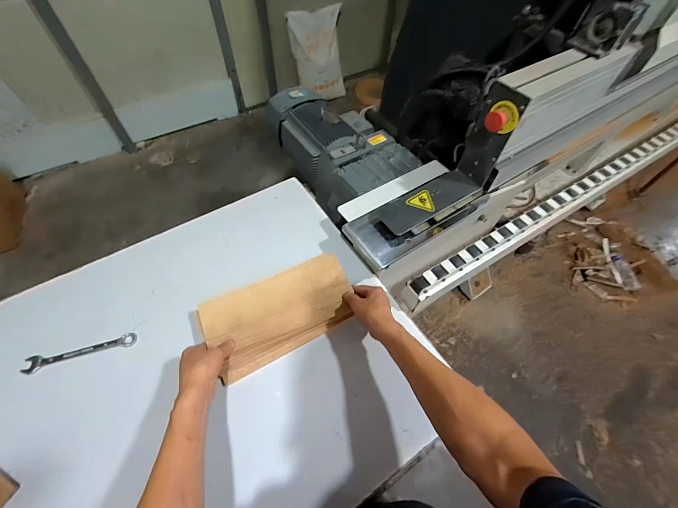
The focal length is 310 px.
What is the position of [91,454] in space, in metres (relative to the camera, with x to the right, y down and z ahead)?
(-0.419, 0.339, 0.519)

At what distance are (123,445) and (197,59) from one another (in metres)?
2.523

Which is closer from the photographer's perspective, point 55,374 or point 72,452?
point 72,452

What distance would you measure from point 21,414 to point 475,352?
1.653 m

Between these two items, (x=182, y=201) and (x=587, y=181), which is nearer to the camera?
(x=587, y=181)

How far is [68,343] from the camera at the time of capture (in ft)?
2.052

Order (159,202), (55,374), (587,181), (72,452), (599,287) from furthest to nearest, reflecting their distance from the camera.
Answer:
(159,202), (599,287), (587,181), (55,374), (72,452)

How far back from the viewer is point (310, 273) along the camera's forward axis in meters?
0.654

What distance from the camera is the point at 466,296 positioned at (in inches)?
67.78

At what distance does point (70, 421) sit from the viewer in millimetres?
546

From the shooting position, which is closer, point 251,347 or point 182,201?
point 251,347

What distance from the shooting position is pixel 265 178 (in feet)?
7.887

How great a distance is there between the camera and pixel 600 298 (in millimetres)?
1947

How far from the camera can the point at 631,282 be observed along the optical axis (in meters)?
1.916

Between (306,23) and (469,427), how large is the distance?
263.2 cm

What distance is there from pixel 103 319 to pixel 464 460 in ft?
2.332

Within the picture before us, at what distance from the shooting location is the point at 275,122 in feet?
3.744

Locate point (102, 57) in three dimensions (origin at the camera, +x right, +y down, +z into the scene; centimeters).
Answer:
(-146.1, -121.4, 189.3)

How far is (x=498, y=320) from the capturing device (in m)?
1.721

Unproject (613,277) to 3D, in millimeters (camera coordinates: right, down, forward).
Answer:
(1721, 145, 1929)

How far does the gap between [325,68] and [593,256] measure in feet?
7.922

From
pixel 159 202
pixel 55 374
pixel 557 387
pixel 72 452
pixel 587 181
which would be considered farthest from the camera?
pixel 159 202

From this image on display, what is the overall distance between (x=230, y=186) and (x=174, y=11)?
1130 mm
